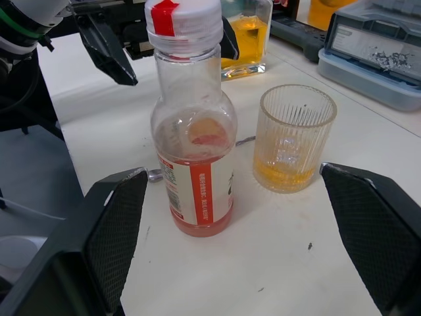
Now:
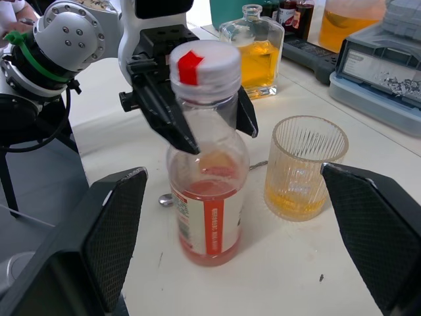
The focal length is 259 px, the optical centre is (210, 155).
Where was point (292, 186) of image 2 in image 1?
[280, 156]
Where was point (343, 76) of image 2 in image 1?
[331, 52]
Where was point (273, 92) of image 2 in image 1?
[262, 70]
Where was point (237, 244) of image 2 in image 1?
[226, 215]
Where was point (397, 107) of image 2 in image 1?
[385, 81]
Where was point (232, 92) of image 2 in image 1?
[214, 44]
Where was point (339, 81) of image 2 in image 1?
[327, 57]
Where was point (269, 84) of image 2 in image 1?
[257, 62]
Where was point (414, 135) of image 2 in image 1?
[401, 109]
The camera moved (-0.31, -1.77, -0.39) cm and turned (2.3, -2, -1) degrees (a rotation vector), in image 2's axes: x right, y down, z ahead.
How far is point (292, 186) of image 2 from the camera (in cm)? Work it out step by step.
Match in image 1: (280, 156)
Lens distortion: small
Without the rotation = (280, 156) rotated by (-2.3, 2, 1) degrees = (290, 168)
Disparity in y = 168 − 186 = -18 px
Pixels from centre = 168 − 155 = 13 px
Depth = (focal length × move down − pixels from centre × move ahead) ÷ disparity = (259 × (-1.77) − 13 × (-0.39)) ÷ (-18) = (-458.43 − (-5.07)) ÷ (-18) = -453.36 ÷ (-18) = 25.2 cm
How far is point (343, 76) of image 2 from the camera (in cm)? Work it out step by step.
Match in image 1: (331, 52)
Lens distortion: small
Without the rotation = (331, 52) rotated by (-2.3, 2, 1) degrees = (342, 64)
Disparity in y = 64 − 76 = -12 px
Pixels from centre = 64 − 155 = -91 px
Depth = (focal length × move down − pixels from centre × move ahead) ÷ disparity = (259 × (-1.77) − (-91) × (-0.39)) ÷ (-12) = (-458.43 − 35.49) ÷ (-12) = -493.92 ÷ (-12) = 41.2 cm
